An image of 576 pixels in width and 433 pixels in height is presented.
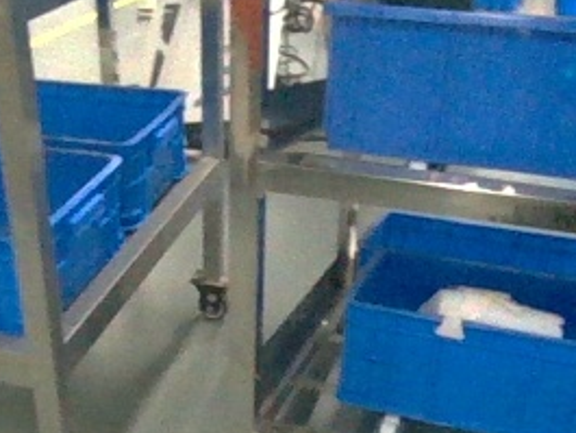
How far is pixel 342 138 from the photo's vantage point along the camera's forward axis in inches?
43.65

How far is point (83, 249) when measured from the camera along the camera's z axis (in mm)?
1342

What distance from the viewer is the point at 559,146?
3.407ft

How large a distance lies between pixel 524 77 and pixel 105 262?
2.442 feet

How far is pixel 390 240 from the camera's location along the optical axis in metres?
1.723

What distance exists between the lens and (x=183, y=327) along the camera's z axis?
2011 millimetres

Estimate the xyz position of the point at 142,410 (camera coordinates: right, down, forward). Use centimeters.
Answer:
(-29.3, 39.1, 173.2)

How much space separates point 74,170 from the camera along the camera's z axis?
4.891 feet

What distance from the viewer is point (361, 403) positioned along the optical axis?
1319 mm

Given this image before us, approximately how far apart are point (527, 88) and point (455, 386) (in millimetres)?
457

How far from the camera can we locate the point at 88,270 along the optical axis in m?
1.375

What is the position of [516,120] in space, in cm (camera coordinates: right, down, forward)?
(26.3, -10.8, 104.4)

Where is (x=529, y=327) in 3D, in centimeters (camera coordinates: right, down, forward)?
(33.7, 15.8, 123.1)

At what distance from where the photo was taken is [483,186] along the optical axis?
40.59 inches
